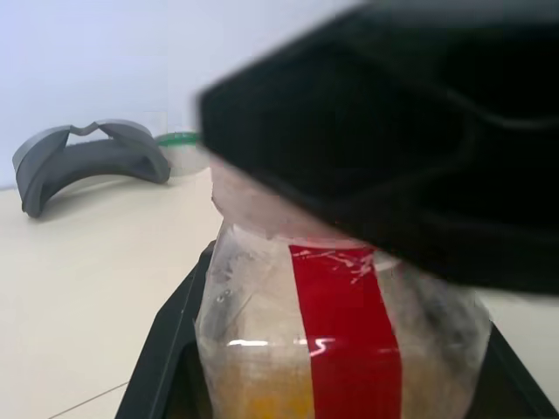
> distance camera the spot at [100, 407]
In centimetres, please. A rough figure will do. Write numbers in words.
Twenty-one centimetres
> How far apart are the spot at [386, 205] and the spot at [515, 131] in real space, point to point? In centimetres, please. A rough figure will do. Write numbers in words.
Four centimetres
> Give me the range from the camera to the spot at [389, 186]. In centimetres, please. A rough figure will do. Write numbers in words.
Eight centimetres
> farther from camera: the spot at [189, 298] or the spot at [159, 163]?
The spot at [159, 163]
